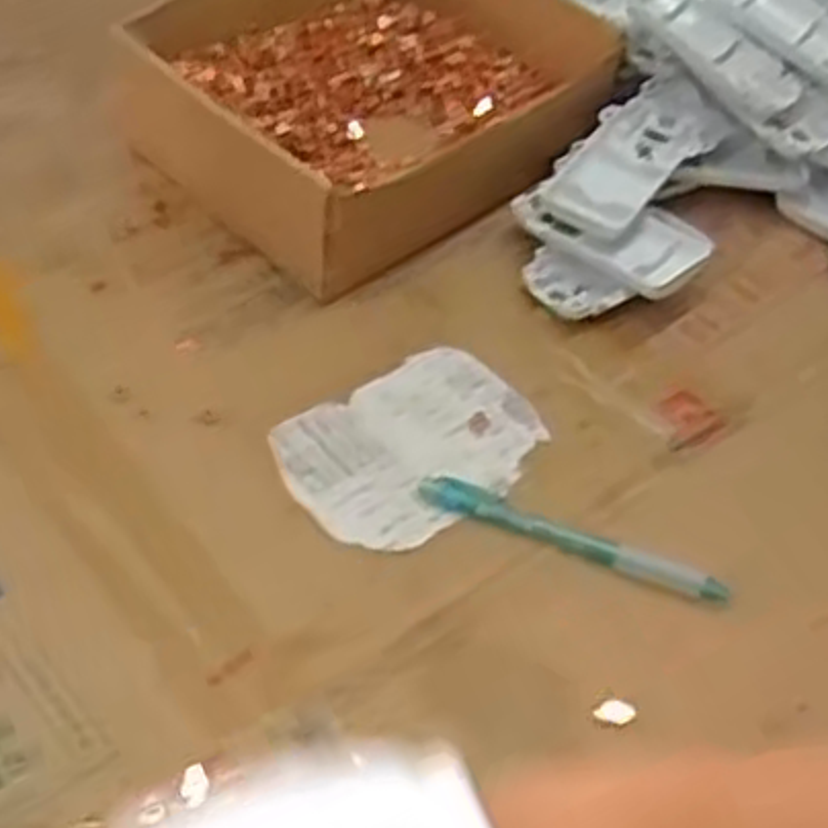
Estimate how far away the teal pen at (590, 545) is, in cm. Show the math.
Edge pixels: (420, 484), (728, 595)
True size across the line of sight ≈ 13.7 cm
Size in the image = √((728 - 420)² + (595 - 484)²) = 327 px
Focal length ≈ 1290 px
Distance = focal length × true size / size in the image = 1290 × 13.7 / 327 = 54.0 cm
